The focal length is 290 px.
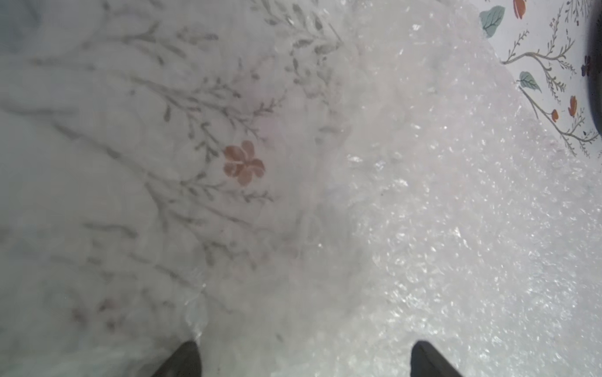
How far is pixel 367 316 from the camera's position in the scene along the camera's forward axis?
125 millimetres

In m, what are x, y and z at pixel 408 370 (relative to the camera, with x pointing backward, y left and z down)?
(-0.140, -0.052, 0.083)

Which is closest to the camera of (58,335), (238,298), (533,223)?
(58,335)

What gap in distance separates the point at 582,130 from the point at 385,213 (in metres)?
0.20

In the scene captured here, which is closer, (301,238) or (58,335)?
(58,335)

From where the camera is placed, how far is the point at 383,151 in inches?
4.91

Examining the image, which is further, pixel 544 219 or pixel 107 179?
pixel 544 219

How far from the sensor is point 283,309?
0.11 metres

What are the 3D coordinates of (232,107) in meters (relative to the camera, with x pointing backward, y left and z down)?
(-0.096, 0.022, -0.024)

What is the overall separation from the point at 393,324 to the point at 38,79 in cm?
14.8

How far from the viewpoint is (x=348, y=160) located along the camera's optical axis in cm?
11.7

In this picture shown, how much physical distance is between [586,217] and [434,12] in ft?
0.70

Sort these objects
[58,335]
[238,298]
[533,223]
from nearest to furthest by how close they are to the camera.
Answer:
1. [58,335]
2. [238,298]
3. [533,223]

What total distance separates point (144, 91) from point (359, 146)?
77 mm

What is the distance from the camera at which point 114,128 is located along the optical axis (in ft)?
0.27

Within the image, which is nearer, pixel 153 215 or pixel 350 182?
pixel 153 215

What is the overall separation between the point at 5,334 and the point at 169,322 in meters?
0.04

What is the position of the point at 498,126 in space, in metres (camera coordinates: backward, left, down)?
(-0.163, -0.113, -0.033)

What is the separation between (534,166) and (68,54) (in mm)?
236

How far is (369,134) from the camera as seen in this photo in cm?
12.1

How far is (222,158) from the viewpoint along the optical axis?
0.10 meters

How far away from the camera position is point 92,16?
7.8 centimetres

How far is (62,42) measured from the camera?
0.249ft
